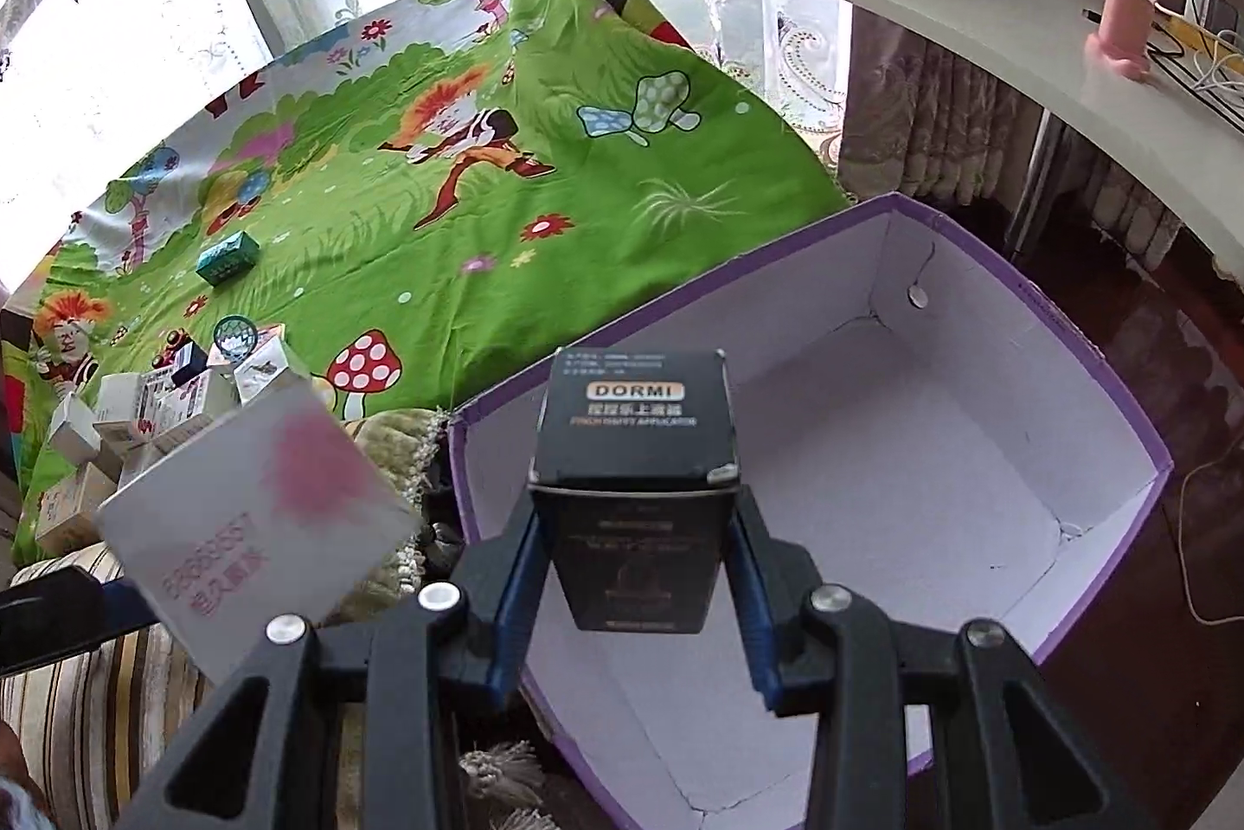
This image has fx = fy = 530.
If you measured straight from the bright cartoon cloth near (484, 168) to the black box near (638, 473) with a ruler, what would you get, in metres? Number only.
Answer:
0.388
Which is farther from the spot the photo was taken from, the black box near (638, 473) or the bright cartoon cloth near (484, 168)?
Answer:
bright cartoon cloth
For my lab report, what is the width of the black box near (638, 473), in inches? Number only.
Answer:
1.5
